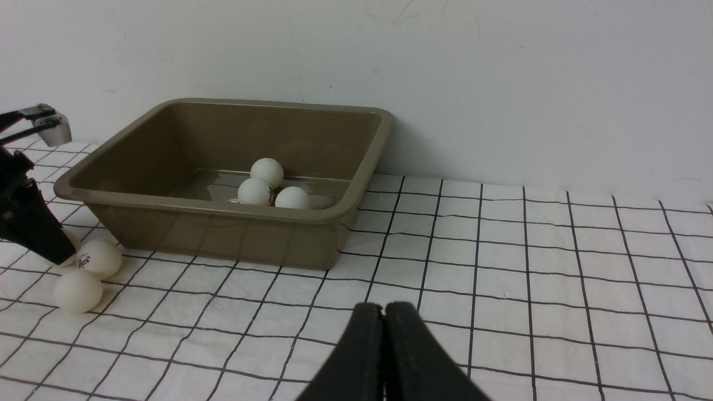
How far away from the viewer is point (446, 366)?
8.6 cm

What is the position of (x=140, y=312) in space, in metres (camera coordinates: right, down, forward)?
(-0.209, 0.095, 0.468)

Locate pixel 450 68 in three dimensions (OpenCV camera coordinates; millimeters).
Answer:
(91, -154, 550)

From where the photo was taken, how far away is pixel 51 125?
475 millimetres

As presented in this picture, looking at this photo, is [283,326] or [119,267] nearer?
[283,326]

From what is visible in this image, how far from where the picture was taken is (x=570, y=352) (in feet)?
1.336

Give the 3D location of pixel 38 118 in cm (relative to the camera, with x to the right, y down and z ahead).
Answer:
(-30.9, -8.5, 47.5)

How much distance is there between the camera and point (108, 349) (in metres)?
0.434

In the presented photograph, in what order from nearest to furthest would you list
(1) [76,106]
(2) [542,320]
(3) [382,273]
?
(2) [542,320]
(3) [382,273]
(1) [76,106]

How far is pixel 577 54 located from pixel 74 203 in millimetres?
626

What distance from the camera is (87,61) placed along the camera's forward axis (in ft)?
2.203

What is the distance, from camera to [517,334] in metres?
0.424

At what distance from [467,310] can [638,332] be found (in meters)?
0.139

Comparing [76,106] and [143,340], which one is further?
[76,106]

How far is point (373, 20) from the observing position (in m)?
0.542

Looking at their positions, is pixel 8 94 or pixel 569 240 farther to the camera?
pixel 8 94

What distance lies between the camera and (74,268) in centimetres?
50.2

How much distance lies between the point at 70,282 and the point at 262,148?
270 millimetres

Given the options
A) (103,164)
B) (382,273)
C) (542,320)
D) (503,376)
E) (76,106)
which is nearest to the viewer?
(503,376)

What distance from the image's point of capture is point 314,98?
61.6 centimetres

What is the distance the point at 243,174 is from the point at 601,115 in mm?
432

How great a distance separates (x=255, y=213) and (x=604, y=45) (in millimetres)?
372

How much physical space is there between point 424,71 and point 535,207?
198 millimetres
